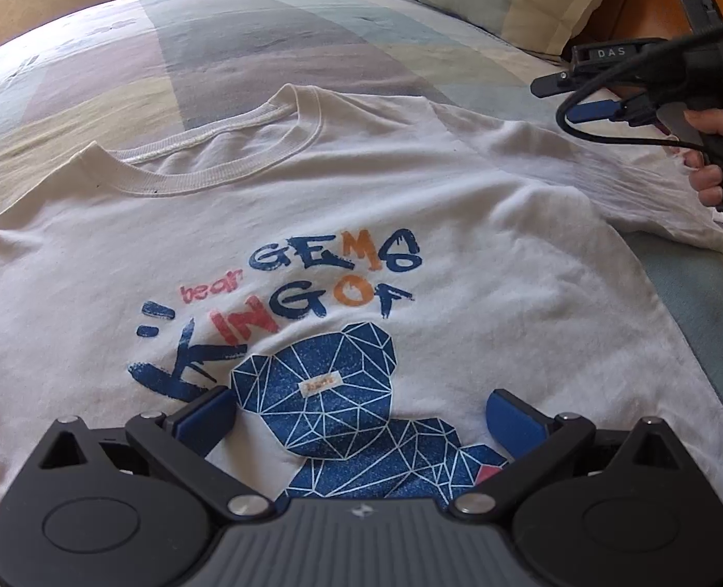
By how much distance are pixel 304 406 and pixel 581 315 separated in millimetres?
153

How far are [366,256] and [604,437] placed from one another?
0.137 metres

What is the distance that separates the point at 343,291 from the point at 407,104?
7.96 inches

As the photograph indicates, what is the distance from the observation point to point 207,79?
29.8 centimetres

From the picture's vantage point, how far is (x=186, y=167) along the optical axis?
0.217m

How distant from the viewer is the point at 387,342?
164 millimetres

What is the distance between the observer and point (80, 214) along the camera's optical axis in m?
0.187

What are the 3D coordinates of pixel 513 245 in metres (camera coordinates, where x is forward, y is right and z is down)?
(0.212, 0.088, -0.028)

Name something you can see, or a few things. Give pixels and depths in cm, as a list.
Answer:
- bed [211,40]: 37.7 cm
- white T-shirt [418,200]: 22.1 cm

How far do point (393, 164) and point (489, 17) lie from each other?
569 mm

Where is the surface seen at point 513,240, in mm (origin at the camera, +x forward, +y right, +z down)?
(214, 89, -32)

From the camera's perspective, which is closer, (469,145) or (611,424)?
(611,424)

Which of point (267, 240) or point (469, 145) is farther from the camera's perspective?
point (469, 145)

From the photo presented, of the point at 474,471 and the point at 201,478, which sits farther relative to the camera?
the point at 474,471

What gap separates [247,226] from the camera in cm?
19.5

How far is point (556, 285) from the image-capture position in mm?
197

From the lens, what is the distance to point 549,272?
0.201 metres

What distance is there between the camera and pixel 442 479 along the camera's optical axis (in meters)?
0.132
